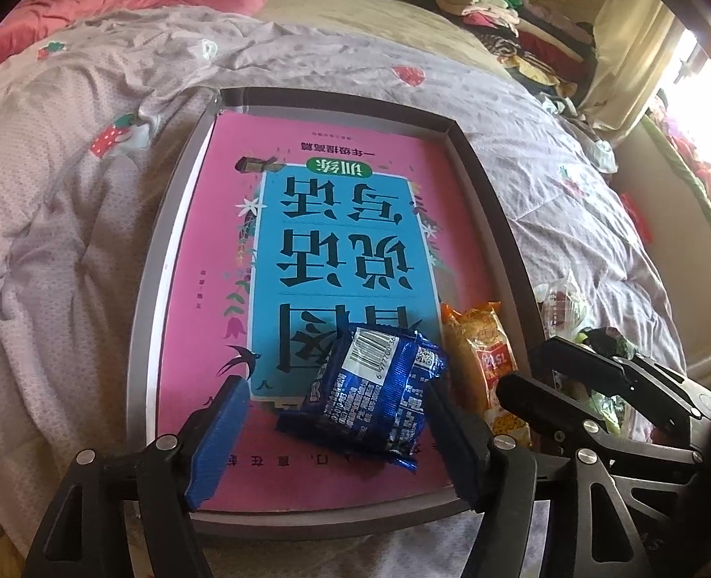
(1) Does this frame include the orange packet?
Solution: yes
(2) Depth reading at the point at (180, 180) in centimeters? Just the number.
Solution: 16.1
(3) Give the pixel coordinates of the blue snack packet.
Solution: (369, 398)
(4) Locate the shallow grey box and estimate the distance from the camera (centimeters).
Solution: (474, 178), 23.5cm
